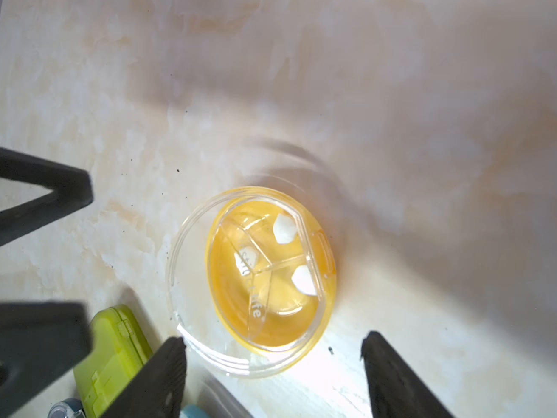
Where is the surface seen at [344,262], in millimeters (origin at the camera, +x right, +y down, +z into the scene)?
(32, 24, 141)

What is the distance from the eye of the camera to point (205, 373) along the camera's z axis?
0.187 m

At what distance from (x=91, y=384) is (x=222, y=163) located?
0.578ft

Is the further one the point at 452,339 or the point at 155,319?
the point at 155,319

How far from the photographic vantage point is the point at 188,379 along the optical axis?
19.4cm

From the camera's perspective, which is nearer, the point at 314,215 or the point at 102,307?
the point at 314,215

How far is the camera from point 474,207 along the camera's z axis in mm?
114

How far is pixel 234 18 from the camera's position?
17.2 cm

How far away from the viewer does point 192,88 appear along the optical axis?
191 millimetres

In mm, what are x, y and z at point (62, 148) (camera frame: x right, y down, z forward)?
(-220, -59, 286)

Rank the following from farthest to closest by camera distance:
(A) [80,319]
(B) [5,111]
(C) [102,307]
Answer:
1. (B) [5,111]
2. (C) [102,307]
3. (A) [80,319]

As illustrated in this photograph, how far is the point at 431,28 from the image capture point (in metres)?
0.119

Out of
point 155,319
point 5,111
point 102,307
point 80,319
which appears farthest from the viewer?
point 5,111

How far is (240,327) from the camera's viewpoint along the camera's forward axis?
0.157 metres

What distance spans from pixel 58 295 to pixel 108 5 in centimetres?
26.2

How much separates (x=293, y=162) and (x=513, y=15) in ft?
0.342

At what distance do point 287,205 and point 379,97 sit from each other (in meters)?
0.065

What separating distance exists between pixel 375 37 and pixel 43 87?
0.365 m

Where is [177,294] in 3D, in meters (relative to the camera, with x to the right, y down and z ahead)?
(-0.070, 0.054, 0.199)

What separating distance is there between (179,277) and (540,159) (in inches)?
7.79

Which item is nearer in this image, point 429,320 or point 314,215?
point 429,320

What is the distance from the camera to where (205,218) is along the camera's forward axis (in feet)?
0.611

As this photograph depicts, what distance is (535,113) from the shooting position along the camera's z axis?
10.4 centimetres
